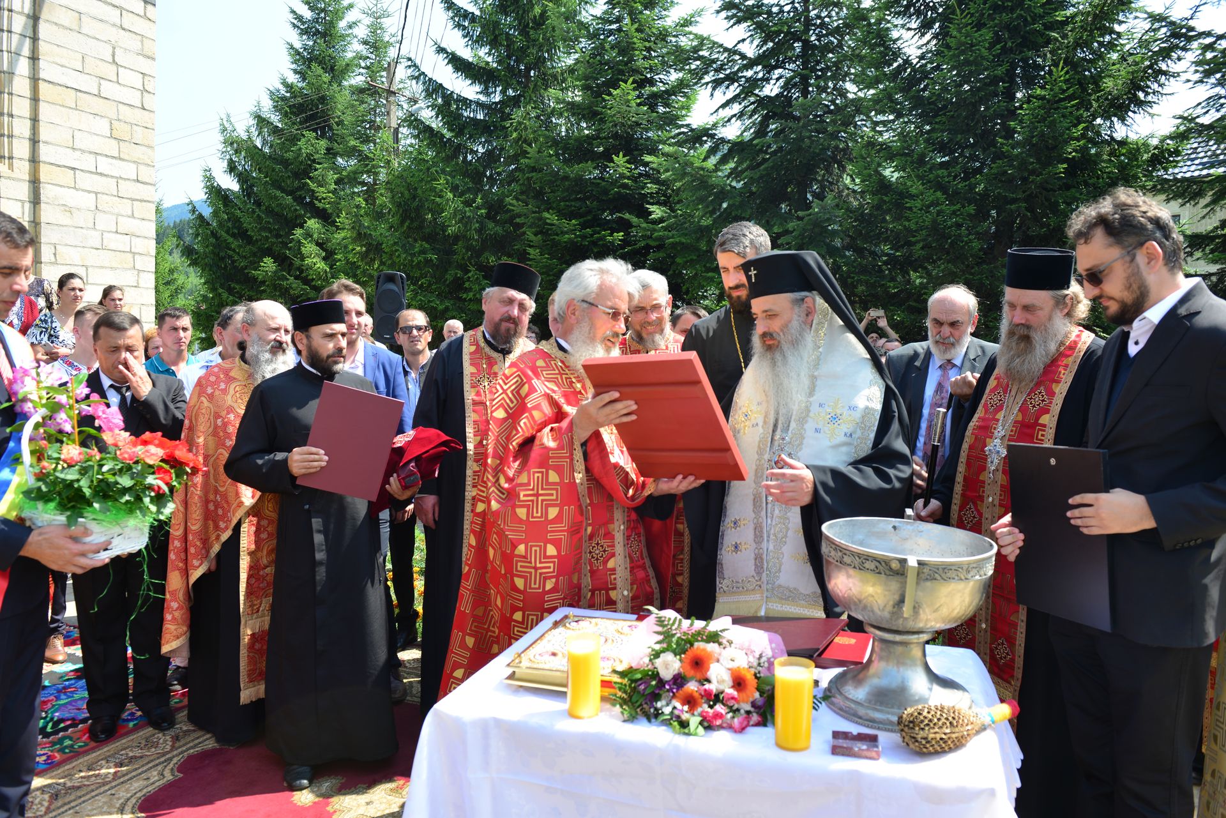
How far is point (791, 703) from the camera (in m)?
1.87
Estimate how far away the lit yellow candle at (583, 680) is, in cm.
200.4
